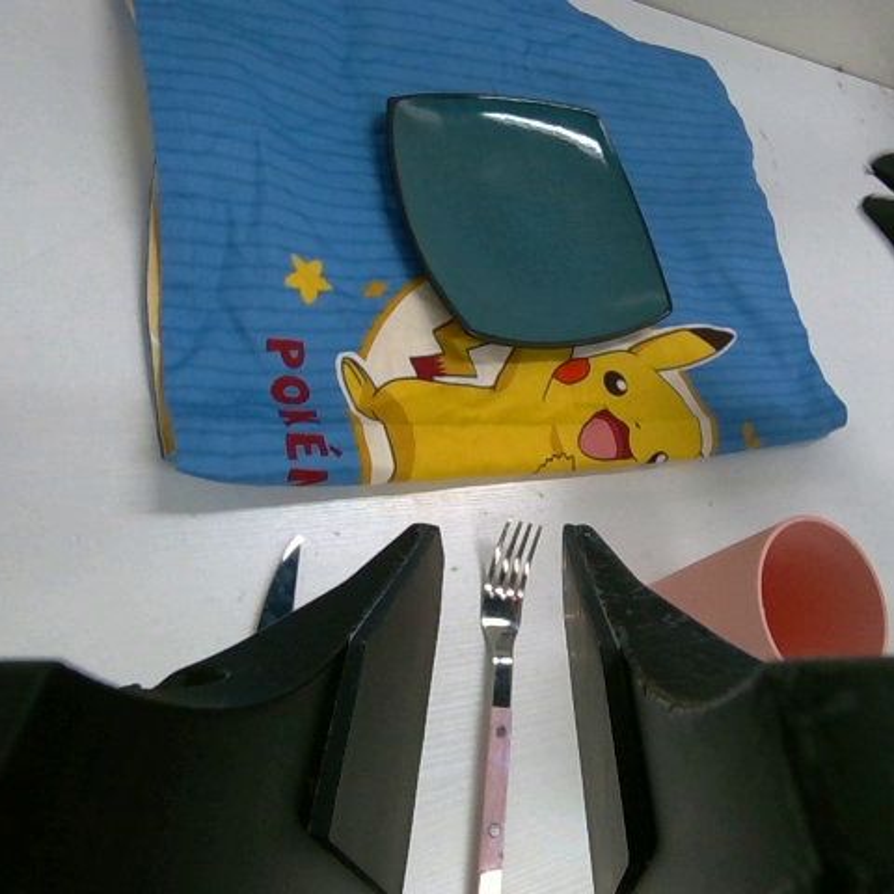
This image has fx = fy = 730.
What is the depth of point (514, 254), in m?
0.463
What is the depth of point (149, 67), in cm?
37.4
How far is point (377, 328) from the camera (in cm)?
41.7
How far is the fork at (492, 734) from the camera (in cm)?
37.7
